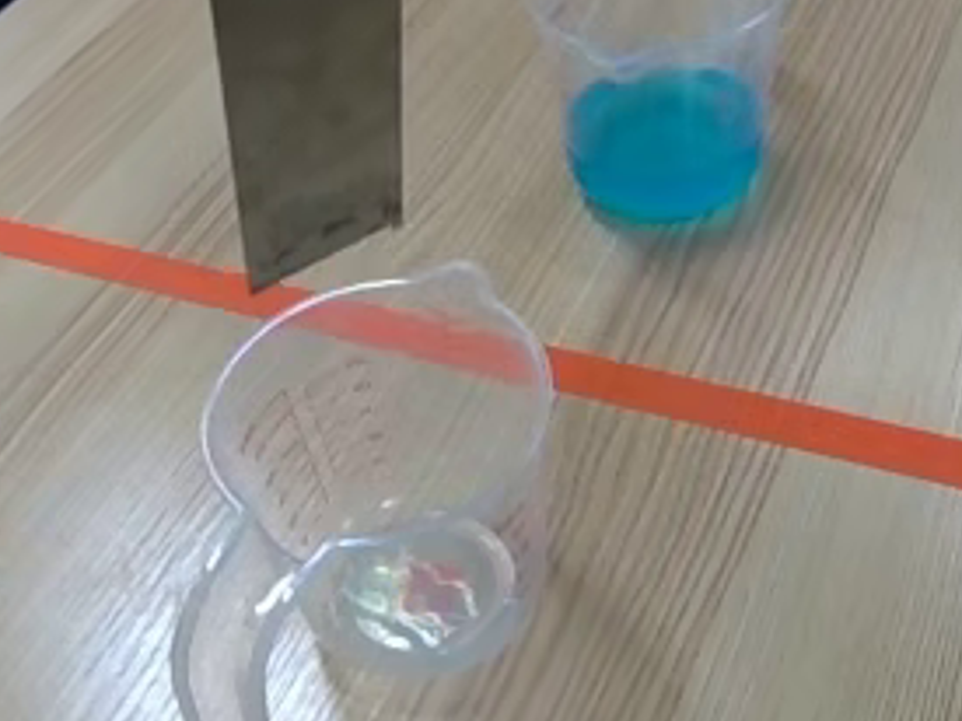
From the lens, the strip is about 44 centimetres away.
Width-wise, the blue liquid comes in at 7 centimetres.
